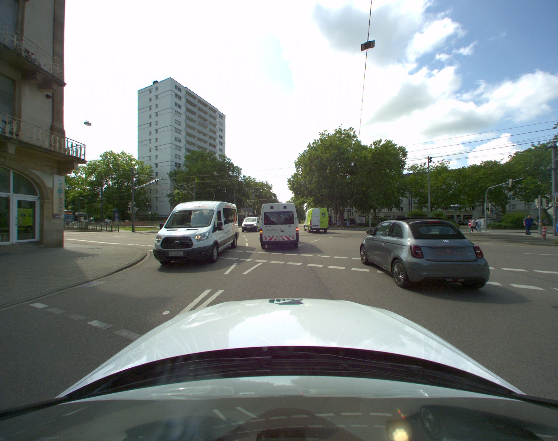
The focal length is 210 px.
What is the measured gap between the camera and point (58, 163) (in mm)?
10901

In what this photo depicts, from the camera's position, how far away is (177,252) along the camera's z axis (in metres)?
7.19

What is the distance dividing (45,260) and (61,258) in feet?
1.87

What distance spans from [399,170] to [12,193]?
41.3 m

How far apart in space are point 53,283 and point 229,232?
5818 mm

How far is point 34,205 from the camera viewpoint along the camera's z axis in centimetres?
1037

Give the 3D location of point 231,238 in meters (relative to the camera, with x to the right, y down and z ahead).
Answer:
(-2.56, 0.96, 10.36)

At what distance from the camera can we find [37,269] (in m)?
6.44

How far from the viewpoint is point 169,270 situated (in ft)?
22.0

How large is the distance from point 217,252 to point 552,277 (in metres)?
9.67

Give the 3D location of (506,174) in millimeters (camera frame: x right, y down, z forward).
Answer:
(59767, -11913, 55828)

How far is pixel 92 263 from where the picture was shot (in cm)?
741

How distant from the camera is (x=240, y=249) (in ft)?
35.2

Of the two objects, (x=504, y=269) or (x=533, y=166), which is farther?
(x=533, y=166)

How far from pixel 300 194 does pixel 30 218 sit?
1478 inches

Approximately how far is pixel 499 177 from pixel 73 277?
243ft

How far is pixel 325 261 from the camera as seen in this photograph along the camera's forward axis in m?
7.29

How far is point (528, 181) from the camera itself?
45706 mm

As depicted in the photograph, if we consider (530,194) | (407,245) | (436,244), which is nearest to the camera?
(436,244)

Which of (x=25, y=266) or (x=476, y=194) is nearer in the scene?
(x=25, y=266)

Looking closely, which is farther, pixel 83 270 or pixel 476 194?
pixel 476 194

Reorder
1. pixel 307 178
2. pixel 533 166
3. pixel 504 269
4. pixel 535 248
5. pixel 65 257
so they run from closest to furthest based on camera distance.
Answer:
1. pixel 504 269
2. pixel 65 257
3. pixel 535 248
4. pixel 307 178
5. pixel 533 166

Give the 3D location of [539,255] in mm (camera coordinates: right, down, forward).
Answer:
(9945, 1371, 8097)
